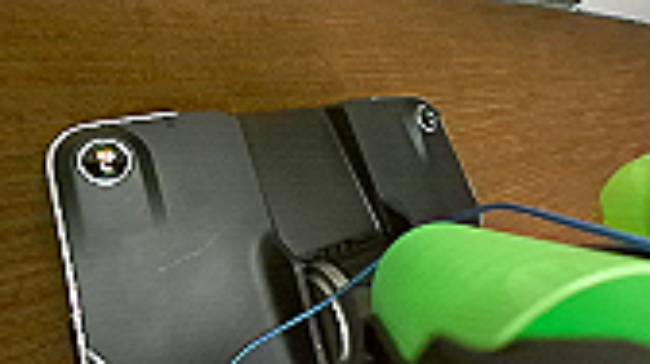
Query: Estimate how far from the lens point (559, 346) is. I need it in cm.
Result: 7.5 centimeters
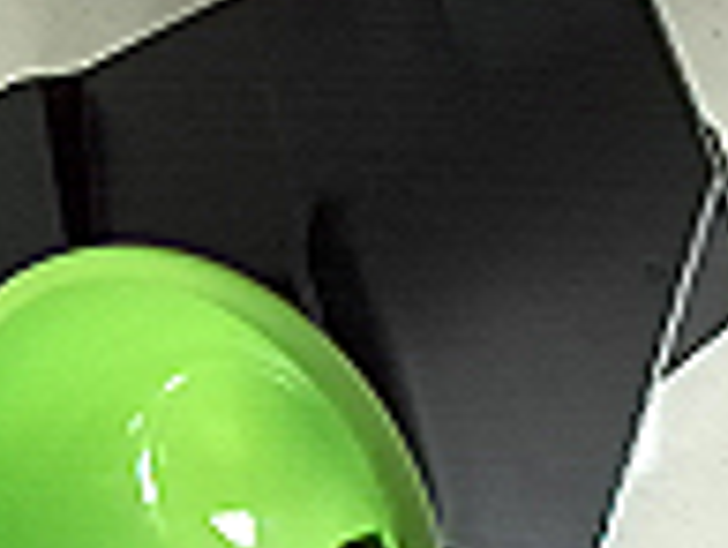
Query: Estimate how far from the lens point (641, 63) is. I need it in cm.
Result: 39.5 centimeters
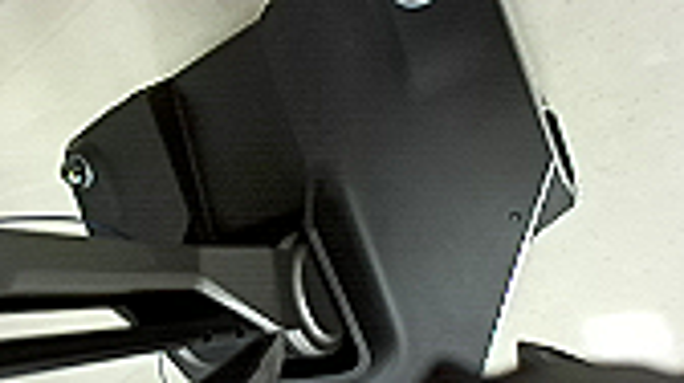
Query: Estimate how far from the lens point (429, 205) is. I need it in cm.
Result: 35.6 centimeters
